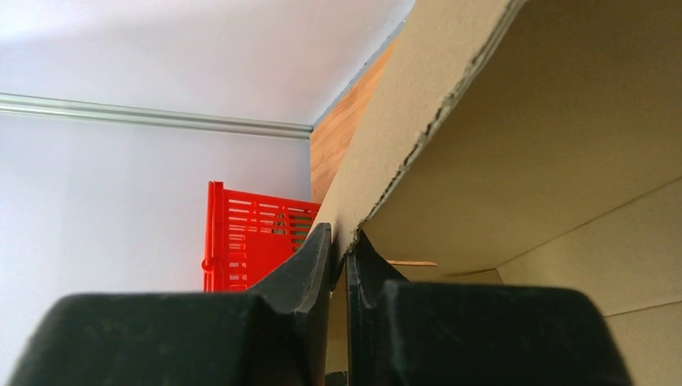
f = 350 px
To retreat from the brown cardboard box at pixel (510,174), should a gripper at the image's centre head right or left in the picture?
left
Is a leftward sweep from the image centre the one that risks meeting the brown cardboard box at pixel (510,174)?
no
